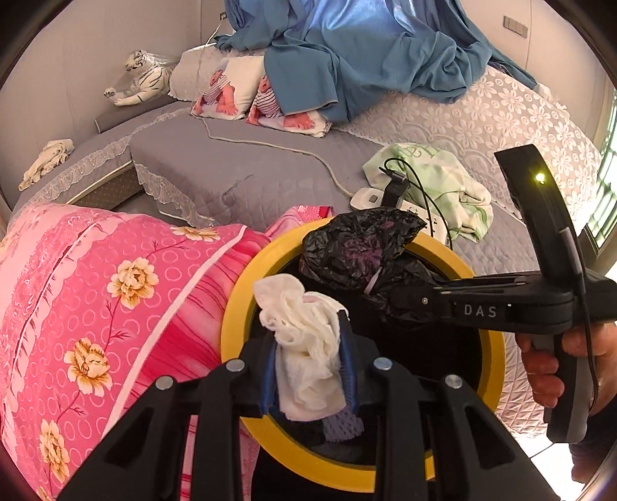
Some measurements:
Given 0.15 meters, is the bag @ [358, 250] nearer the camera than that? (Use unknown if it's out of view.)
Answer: no
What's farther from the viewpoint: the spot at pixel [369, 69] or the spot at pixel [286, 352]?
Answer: the spot at pixel [369, 69]
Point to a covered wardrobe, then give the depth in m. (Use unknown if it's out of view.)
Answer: unknown
